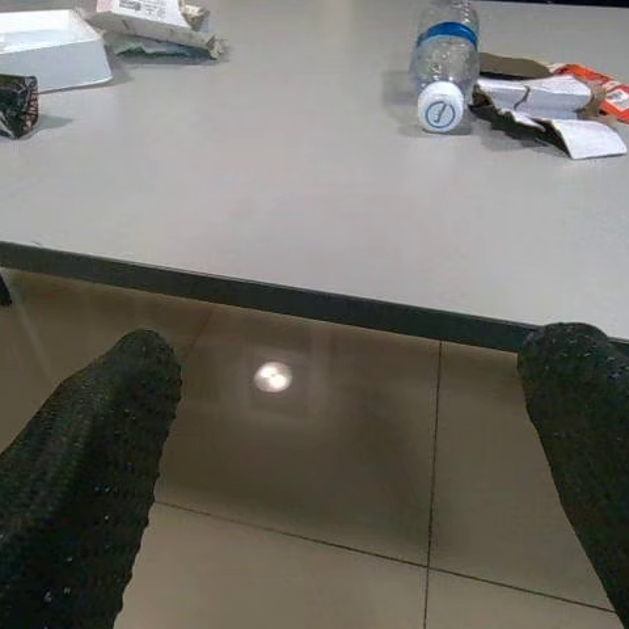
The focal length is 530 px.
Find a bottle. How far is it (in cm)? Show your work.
Location: (443, 64)
Edges: (410, 66), (478, 66)
Apparent span = 478 - 410 = 68 px
Physical span ≈ 5.1 cm
Depth = focal length · physical span / apparent span = 530 · 5.1 / 68 = 39.8 cm
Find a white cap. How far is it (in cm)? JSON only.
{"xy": [440, 108], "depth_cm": 37.5}
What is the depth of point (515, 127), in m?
0.395
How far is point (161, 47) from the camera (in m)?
0.488
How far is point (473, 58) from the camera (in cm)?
39.7
